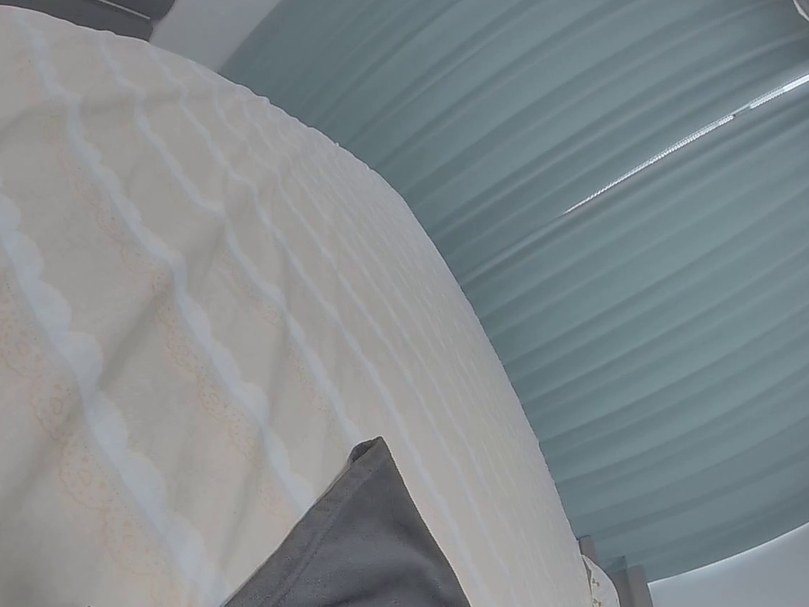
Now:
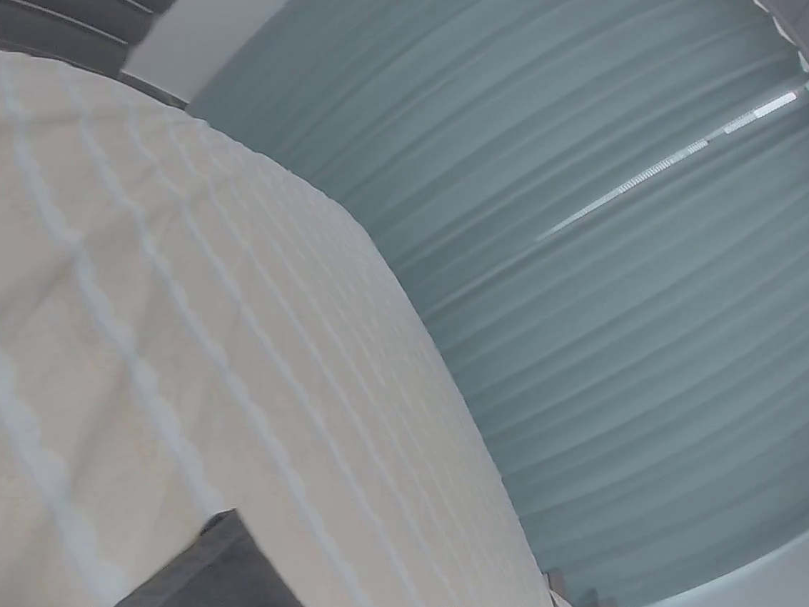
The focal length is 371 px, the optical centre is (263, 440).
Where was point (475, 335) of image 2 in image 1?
[510, 304]
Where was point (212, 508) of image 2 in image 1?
[356, 442]
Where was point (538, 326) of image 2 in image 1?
[570, 295]
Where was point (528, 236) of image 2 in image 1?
[559, 206]
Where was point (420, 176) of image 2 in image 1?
[452, 147]
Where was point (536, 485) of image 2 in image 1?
[569, 452]
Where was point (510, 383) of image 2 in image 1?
[544, 351]
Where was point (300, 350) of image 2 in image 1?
[385, 315]
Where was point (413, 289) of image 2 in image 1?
[447, 259]
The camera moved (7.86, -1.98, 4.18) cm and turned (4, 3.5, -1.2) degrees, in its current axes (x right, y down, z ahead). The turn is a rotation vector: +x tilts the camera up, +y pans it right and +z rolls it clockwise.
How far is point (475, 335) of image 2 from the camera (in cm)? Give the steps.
Match in image 1: (510, 304)
Lens distortion: too large to triangulate
Estimated depth ≈ 130.0 cm
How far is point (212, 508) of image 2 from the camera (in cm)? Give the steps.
Match in image 1: (356, 442)
Lens distortion: small
Without the rotation = (356, 442) rotated by (-4, -3.5, 1.2) degrees = (332, 469)
Disparity in x = 332 − 212 = 120 px
Pixels from centre = 332 − 263 = 69 px
Depth = (focal length × move right − pixels from centre × move ahead) ÷ disparity = (371 × 7.86 − 69 × 4.18) ÷ 120 = (2916.06 − 288.42) ÷ 120 = 2627.64 ÷ 120 = 21.9 cm
